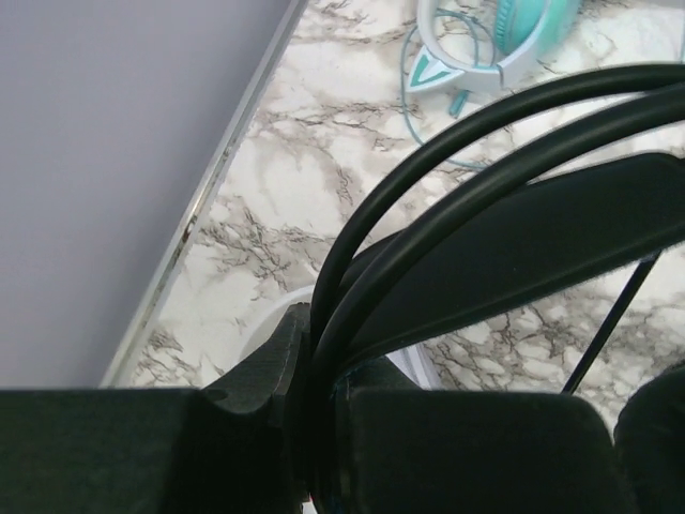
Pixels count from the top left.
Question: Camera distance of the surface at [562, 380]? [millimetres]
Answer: roughly 344 millimetres

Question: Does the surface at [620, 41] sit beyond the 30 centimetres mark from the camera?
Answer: yes

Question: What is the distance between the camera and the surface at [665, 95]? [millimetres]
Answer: roughly 74 millimetres

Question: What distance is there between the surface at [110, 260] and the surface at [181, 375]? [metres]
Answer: roughly 0.13 metres

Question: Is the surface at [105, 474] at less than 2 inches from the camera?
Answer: yes

